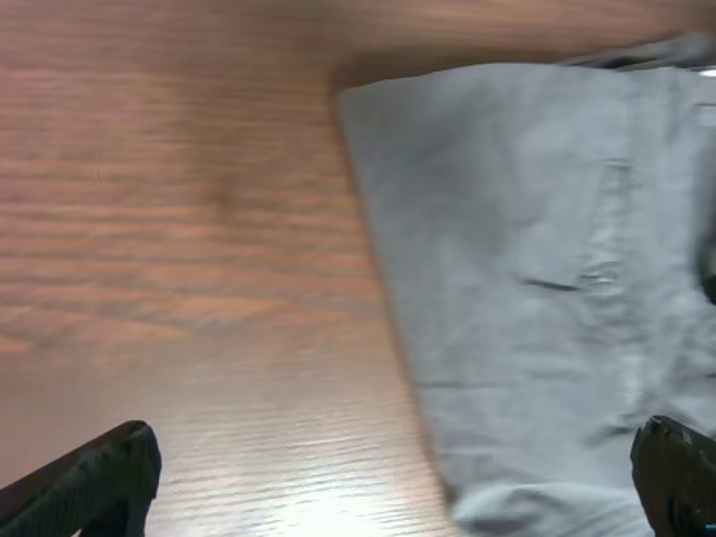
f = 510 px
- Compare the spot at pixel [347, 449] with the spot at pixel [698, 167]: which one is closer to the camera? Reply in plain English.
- It's the spot at pixel [347, 449].
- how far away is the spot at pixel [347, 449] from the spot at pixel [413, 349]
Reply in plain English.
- I'd say 67 millimeters.
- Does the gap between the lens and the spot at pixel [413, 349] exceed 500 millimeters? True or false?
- False
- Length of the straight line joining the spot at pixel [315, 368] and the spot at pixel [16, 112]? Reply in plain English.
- Approximately 202 millimeters.
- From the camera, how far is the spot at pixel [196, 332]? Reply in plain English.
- 276 millimeters from the camera.
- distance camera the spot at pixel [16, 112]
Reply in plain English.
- Its depth is about 268 millimeters.
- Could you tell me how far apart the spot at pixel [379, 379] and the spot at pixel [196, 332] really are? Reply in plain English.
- Close to 103 millimeters.
